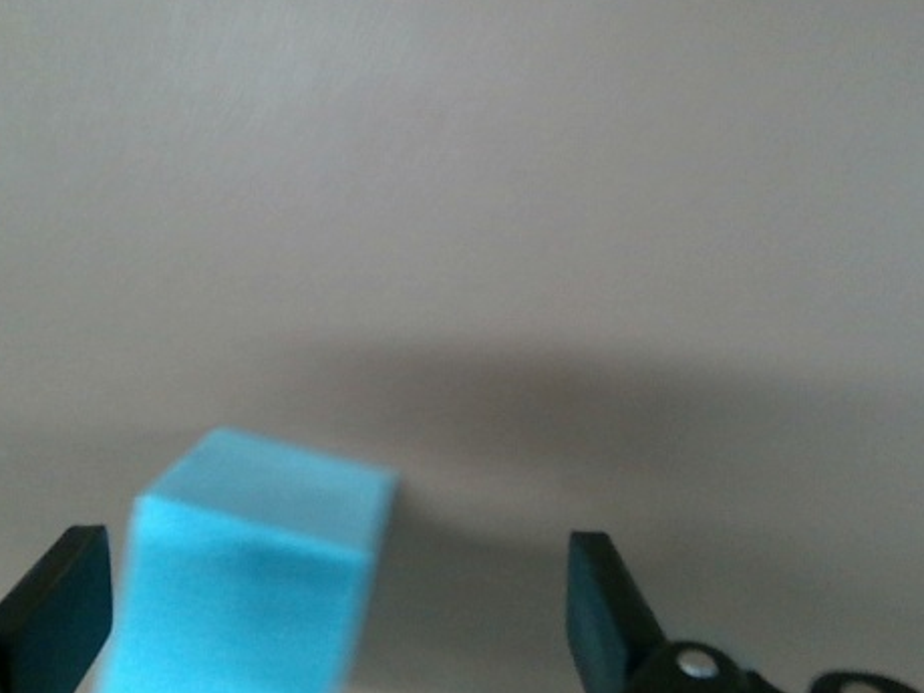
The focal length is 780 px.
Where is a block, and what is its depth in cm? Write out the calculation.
Position in the image: (252, 563)
Opposite edges: (126, 564), (360, 623)
Span in the image = sqrt((360 - 126)^2 + (623 - 564)^2) = 241 px
Physical span ≈ 6.2 cm
Distance = focal length * physical span / span in the image = 780 * 6.2 / 241 = 20.1 cm
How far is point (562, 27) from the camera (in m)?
0.241
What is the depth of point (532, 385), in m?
0.249
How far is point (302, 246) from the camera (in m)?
0.253
